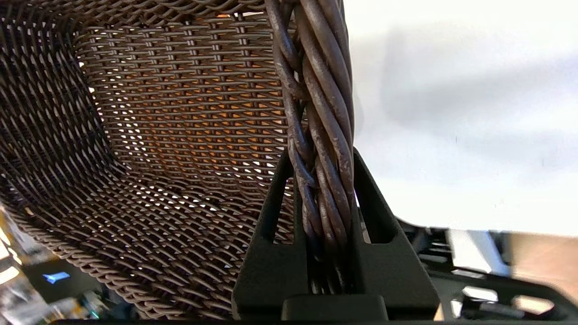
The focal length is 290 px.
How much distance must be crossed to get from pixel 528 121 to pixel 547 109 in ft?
0.06

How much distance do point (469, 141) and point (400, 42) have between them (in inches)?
5.29

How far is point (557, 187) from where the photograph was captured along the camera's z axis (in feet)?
0.93

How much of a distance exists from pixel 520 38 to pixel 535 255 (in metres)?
0.23

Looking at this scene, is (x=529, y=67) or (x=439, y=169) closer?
(x=529, y=67)

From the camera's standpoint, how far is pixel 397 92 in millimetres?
346

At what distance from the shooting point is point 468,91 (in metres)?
0.30

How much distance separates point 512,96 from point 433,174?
113mm

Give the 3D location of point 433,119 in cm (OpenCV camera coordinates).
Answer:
(16.4, -5.1, 33.2)

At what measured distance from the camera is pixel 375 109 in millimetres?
368

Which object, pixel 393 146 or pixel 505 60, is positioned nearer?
pixel 505 60

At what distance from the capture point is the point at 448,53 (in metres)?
0.30

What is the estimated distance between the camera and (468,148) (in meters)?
0.32

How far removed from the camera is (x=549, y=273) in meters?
0.31

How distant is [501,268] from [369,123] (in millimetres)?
230

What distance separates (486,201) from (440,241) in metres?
0.08

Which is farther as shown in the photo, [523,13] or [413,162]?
[413,162]

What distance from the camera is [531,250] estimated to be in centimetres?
31.5

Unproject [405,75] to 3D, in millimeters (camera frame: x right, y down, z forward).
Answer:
(133, -102, 334)

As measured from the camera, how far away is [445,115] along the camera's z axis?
32.3 cm

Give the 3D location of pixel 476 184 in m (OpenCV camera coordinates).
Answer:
(0.210, 0.022, 0.327)
